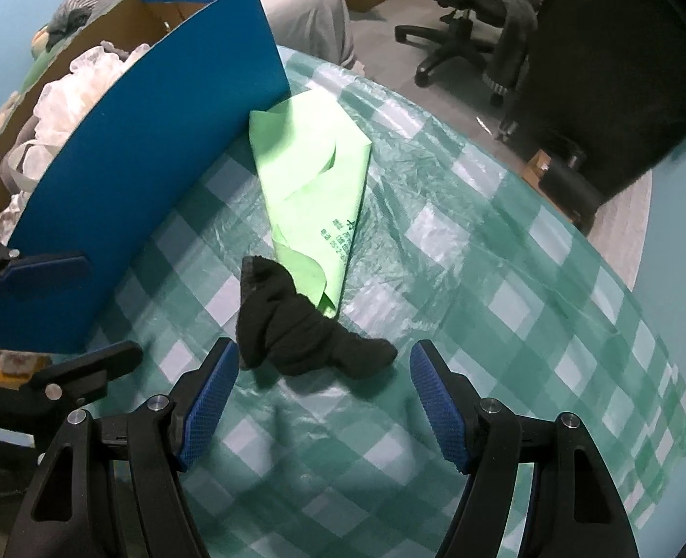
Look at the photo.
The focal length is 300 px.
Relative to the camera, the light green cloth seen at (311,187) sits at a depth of 18.9 centimeters.
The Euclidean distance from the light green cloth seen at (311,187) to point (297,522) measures 22.8 centimeters.
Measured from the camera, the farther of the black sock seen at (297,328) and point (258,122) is point (258,122).
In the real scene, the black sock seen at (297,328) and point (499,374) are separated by 12.9 centimeters, point to point.
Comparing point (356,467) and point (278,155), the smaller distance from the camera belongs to point (356,467).
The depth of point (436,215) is 18.7 centimeters.
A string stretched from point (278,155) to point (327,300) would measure 11.1 centimeters.
